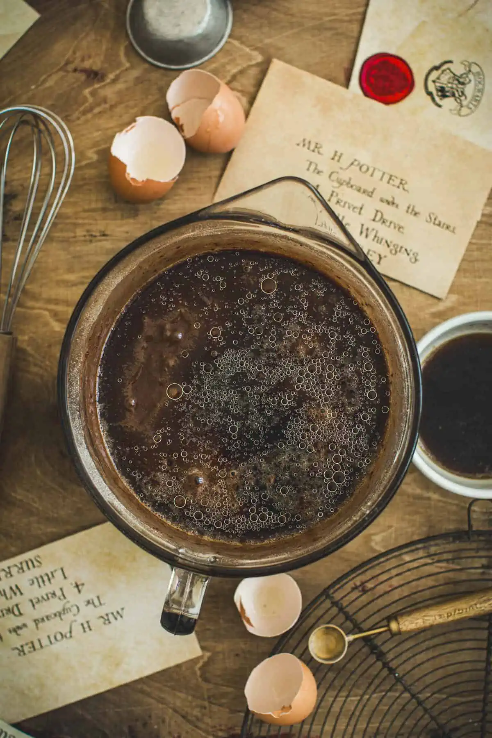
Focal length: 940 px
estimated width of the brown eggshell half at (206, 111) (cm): 3.6
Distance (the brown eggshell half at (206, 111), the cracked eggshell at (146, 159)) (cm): 4.4
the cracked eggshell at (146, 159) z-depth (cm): 52.7
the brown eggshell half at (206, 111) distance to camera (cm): 51.1
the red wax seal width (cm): 3.2
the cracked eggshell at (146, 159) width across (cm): 4.0
